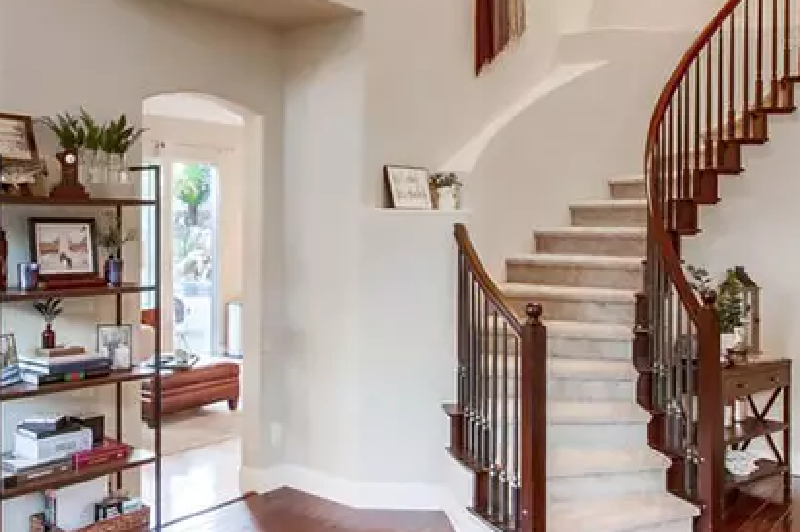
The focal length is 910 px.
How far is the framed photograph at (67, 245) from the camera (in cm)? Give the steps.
Edge pixels: (30, 248), (97, 248)
Real span: about 28.7 cm
Span in the image = 97 - 30 = 67 px
Distance = focal length * real span / span in the image = 910 * 28.7 / 67 = 389.8 cm
